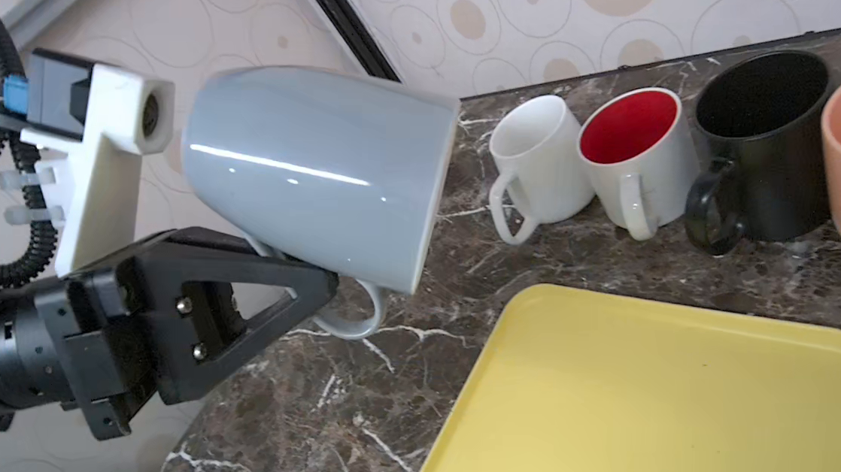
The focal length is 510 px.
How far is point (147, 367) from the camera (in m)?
0.22
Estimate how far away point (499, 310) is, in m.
0.49
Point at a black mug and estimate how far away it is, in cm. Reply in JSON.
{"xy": [757, 193], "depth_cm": 34.3}
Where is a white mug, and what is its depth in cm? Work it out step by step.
Pixel: (647, 203)
Edges: (615, 97), (672, 220)
Span in the image = √((672 - 615)² + (220 - 97)²) = 136 px
Physical span ≈ 11.2 cm
Depth = focal length × physical span / span in the image = 510 × 11.2 / 136 = 42.0 cm
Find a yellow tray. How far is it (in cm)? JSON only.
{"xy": [692, 425], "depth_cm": 32.6}
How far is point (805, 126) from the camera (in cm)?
30.5
